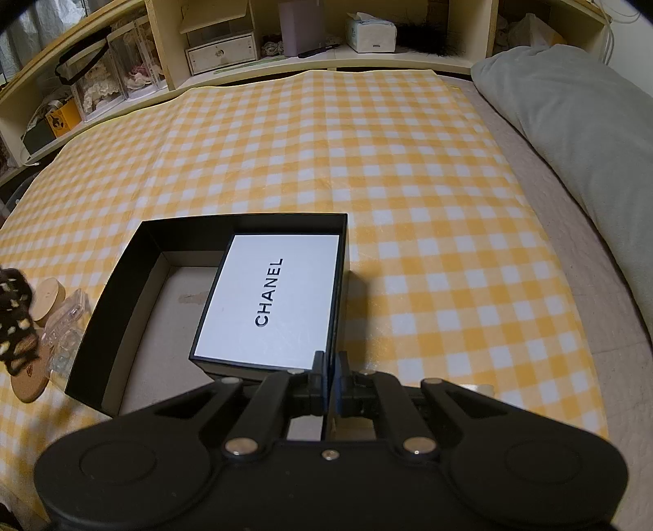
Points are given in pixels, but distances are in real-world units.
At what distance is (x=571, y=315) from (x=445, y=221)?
16.5cm

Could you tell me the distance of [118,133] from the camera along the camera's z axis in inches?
18.39

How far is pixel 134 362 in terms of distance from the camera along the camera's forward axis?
232 mm

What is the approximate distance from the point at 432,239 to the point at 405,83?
1.235ft

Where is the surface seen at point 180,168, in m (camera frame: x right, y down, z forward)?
(-0.223, -0.168, 0.382)

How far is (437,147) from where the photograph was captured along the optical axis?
36.3cm

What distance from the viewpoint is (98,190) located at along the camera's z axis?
1.237 feet

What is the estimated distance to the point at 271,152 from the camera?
0.378 meters

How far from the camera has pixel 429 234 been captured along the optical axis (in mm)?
288

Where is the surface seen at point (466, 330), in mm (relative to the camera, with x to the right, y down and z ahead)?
(110, 39, 233)

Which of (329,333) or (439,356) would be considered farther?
(439,356)

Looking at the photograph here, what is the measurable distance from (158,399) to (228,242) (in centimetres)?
15.0

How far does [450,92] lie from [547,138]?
0.212 m

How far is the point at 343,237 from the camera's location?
218mm

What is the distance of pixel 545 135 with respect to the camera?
0.324 m

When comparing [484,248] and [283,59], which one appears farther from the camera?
[283,59]

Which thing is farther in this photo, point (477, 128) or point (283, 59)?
point (283, 59)
